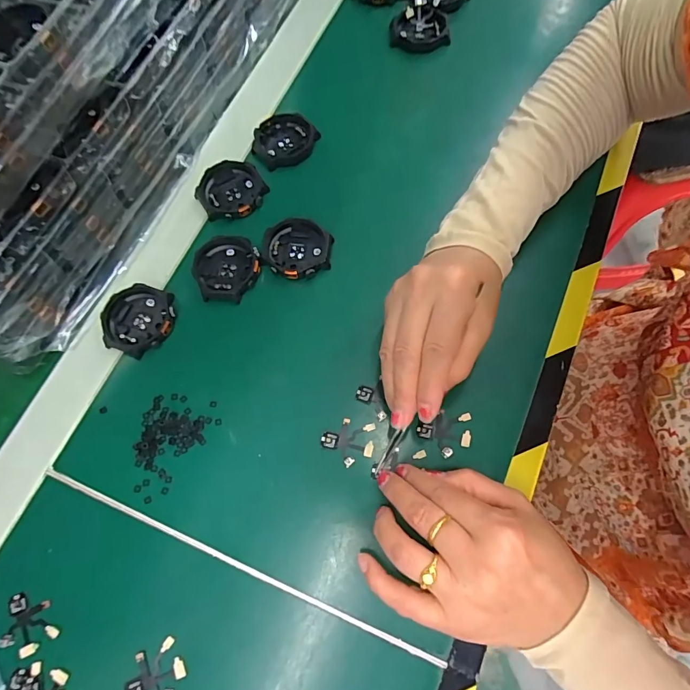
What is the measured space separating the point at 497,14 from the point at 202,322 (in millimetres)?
552

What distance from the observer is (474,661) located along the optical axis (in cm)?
21.5

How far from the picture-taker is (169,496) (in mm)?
265

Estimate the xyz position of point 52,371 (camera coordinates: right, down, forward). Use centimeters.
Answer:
(-21.3, 2.1, 30.6)

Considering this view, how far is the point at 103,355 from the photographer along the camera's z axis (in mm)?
306

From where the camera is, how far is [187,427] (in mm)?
282

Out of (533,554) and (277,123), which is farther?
(277,123)

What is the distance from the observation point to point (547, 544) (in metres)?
0.202

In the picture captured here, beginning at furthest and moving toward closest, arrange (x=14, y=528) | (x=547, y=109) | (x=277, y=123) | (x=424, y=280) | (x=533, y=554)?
(x=277, y=123) > (x=547, y=109) > (x=14, y=528) > (x=424, y=280) > (x=533, y=554)

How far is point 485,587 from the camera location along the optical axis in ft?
0.614

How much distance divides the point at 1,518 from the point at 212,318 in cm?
18.9

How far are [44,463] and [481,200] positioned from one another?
347 mm

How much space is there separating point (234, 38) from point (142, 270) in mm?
220

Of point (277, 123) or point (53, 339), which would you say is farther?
point (277, 123)

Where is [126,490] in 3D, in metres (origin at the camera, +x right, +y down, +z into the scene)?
(-0.144, 0.097, 0.268)

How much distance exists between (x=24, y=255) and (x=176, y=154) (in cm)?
14.5

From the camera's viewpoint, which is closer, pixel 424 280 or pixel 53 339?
pixel 424 280

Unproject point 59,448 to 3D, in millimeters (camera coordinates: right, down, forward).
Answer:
(-195, 73, 281)

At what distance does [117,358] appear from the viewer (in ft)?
1.000

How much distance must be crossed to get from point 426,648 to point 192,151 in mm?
411

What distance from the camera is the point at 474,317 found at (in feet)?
0.784

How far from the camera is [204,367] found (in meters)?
0.301

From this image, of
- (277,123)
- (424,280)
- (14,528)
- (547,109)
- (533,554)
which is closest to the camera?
(533,554)
